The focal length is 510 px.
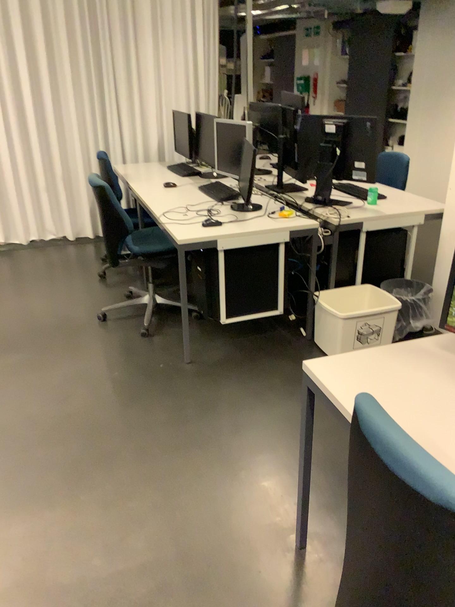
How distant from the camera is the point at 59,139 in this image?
15.1 feet

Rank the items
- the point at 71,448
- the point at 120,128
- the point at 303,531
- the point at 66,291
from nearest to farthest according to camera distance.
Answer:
the point at 303,531
the point at 71,448
the point at 66,291
the point at 120,128

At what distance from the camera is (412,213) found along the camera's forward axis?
9.71ft

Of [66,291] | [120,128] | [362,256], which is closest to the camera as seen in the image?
[362,256]

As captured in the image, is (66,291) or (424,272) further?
(66,291)

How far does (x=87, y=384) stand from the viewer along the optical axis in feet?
8.72

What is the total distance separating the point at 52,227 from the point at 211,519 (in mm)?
3731

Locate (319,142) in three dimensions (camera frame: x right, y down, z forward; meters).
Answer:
(0.57, -0.95, 3.11)

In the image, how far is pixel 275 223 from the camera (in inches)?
107

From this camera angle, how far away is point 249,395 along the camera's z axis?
8.34 ft

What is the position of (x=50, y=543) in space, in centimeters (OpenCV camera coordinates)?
(-61, 86, 176)

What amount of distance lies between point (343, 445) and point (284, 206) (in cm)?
150

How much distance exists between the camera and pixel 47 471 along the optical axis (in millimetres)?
2068

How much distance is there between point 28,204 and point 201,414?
3190 mm

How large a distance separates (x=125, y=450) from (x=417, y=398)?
1.35 metres

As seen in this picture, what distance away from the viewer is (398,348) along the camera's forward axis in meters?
1.51

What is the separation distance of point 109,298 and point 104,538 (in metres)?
2.10

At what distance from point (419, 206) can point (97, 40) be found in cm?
314

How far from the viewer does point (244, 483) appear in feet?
6.54

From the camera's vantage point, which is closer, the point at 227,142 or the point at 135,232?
the point at 135,232

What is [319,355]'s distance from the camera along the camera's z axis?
113 inches

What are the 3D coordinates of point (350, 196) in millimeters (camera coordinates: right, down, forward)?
(769, -619, 3129)

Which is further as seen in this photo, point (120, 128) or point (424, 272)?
point (120, 128)
